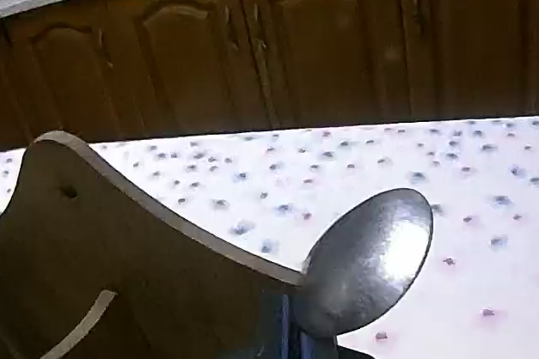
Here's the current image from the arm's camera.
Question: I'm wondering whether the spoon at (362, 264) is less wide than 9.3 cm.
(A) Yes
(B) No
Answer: (A)

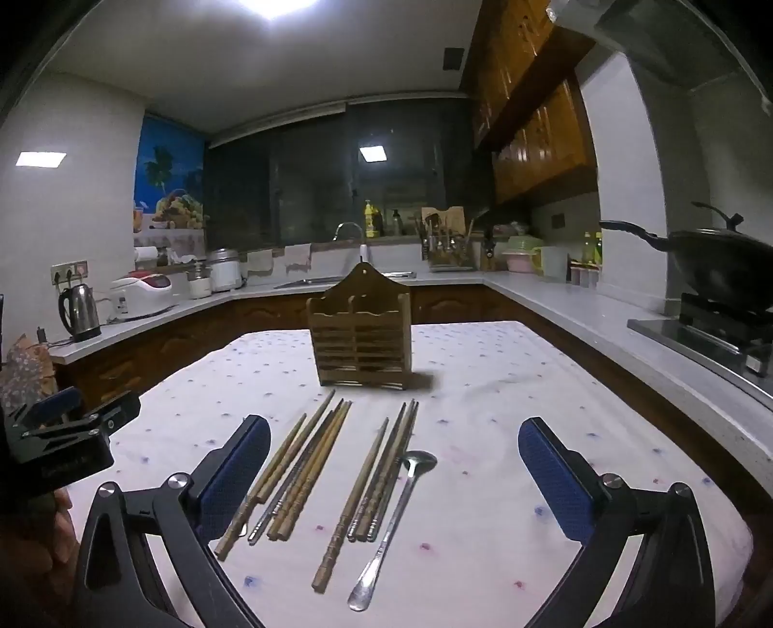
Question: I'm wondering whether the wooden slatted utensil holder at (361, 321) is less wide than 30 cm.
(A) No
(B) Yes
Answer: (B)

